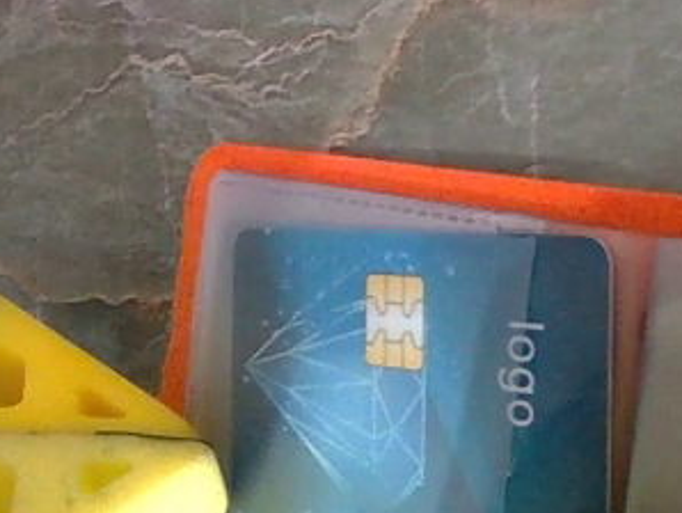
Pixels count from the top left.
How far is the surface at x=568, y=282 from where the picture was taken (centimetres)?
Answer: 9.5 centimetres.
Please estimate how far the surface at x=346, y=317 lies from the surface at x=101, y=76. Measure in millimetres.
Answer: 64 millimetres.
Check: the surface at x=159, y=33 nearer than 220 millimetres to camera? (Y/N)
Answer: Y.
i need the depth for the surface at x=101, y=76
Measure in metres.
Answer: 0.149 metres.
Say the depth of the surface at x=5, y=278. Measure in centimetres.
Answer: 16.6 centimetres.
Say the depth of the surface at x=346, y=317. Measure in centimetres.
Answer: 11.3 centimetres.
